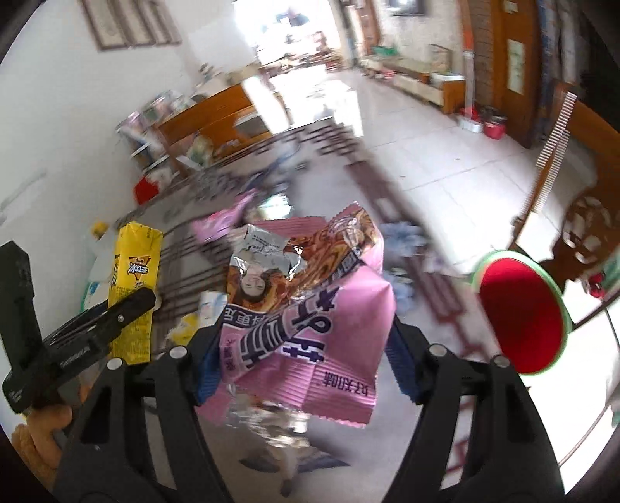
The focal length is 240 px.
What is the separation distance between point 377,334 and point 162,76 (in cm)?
228.5

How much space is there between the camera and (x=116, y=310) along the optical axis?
0.384ft

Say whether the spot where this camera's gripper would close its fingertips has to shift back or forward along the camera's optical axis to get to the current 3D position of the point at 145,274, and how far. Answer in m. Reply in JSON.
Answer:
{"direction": "forward", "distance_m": 0.025}

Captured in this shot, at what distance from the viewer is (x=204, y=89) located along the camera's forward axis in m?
1.895

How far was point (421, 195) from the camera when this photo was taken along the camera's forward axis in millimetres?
1330

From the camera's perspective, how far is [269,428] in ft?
0.559

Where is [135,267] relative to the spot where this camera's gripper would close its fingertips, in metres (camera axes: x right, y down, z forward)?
(-0.134, -0.017, 0.018)

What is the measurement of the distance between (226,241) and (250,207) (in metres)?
0.085

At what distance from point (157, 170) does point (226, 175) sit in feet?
2.144

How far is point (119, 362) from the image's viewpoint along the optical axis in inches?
2.40

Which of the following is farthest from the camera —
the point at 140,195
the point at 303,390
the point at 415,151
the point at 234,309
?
the point at 415,151

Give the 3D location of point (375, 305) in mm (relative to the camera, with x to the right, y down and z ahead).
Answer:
(24, 23, 81)

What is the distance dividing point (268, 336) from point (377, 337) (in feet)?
0.130

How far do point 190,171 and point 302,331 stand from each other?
78.9 cm

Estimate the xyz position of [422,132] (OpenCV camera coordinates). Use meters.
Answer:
(0.994, -0.963, 1.753)

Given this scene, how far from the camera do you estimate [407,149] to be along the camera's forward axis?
5.410ft

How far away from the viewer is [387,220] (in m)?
0.353

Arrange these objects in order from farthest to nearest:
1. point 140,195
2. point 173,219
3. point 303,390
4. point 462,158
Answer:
1. point 462,158
2. point 140,195
3. point 173,219
4. point 303,390

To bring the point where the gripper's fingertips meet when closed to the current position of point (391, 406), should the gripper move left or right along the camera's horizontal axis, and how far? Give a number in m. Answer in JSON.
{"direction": "right", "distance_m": 0.088}

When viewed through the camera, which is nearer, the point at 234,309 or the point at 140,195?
the point at 234,309

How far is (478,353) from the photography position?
199 mm

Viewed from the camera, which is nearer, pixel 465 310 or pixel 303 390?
pixel 303 390

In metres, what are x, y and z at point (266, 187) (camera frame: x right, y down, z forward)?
(-0.089, -0.119, 0.498)

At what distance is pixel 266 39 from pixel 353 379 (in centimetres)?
584.2

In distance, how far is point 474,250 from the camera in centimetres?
101.1

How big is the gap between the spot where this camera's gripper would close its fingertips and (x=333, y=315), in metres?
0.048

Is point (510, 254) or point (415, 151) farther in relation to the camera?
point (415, 151)
